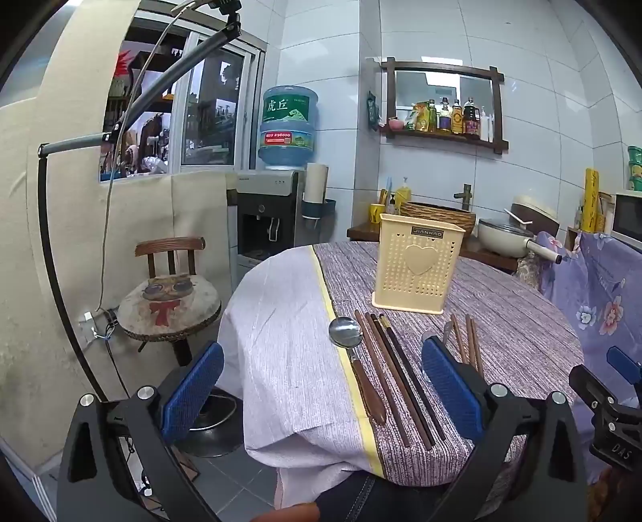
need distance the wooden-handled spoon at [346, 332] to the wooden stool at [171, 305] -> 48.8 cm.
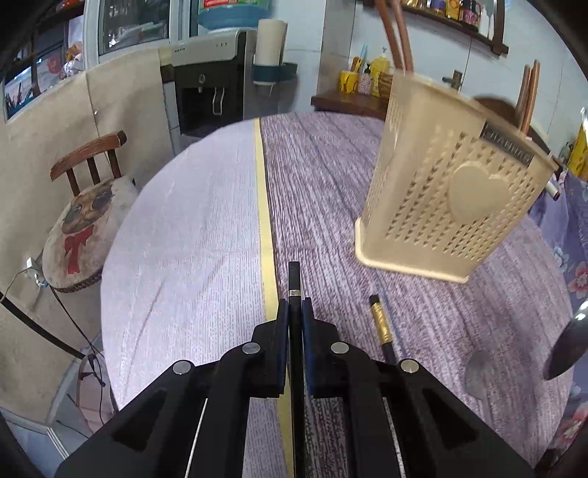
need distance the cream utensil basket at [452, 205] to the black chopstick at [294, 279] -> 11.7 cm.
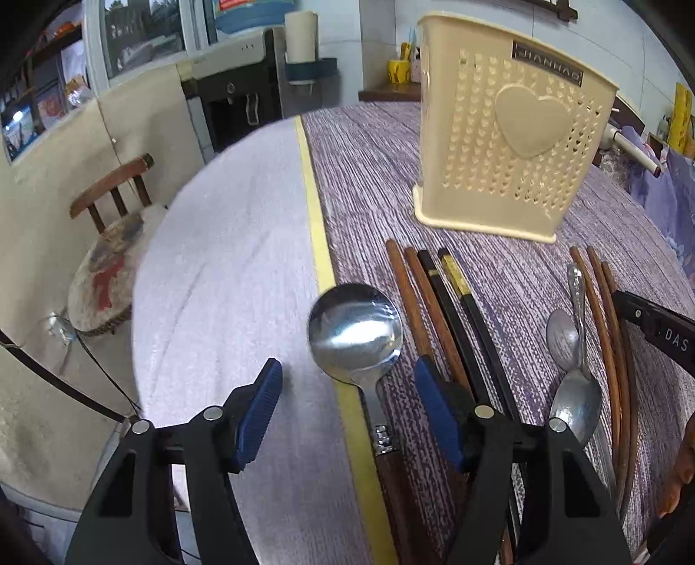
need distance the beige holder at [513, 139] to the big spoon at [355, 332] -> 15.0 cm.
